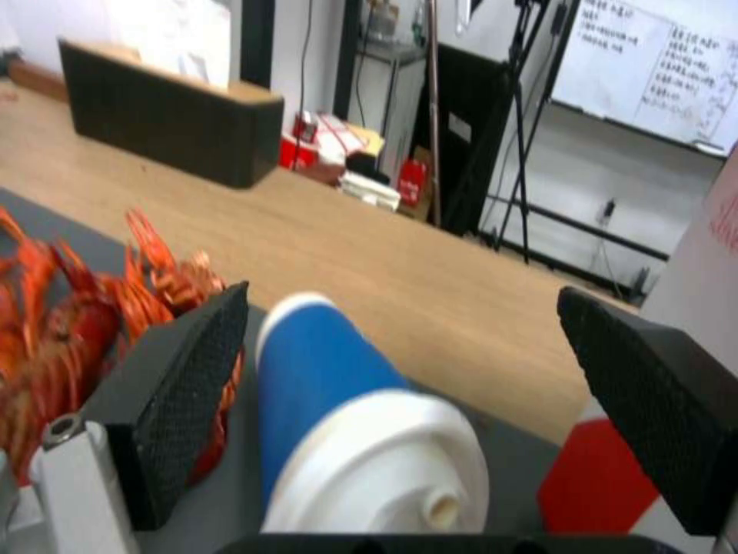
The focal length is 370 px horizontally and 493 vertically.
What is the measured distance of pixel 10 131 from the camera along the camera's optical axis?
41.6cm

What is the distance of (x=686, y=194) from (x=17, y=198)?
2739mm

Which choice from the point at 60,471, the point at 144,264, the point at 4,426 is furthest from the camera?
the point at 144,264

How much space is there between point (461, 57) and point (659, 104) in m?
1.01

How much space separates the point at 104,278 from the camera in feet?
0.79

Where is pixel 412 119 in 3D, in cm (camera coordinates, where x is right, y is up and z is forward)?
(23.9, 68.9, 216.6)

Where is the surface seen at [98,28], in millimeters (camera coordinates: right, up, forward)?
(-349, 238, 469)

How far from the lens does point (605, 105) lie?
1.90 meters

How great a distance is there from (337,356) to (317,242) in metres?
0.24

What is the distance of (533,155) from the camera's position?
7.376 feet

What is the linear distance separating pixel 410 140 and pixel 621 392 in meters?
2.32

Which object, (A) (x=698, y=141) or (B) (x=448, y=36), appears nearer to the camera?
(A) (x=698, y=141)

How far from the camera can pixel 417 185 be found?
2.20m

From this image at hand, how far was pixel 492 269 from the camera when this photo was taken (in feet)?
1.41

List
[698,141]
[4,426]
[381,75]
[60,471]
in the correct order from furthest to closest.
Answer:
[698,141] > [381,75] > [4,426] > [60,471]

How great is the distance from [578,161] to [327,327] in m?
2.42

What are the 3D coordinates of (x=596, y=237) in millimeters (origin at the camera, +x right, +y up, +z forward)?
(1394, 185, 2284)

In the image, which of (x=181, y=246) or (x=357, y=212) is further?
(x=357, y=212)

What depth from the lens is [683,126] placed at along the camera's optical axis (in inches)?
72.33

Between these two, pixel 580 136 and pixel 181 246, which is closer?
pixel 181 246

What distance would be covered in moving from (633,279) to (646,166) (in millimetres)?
527

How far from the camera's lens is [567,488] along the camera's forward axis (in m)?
0.18

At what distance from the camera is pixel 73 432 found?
0.07 m
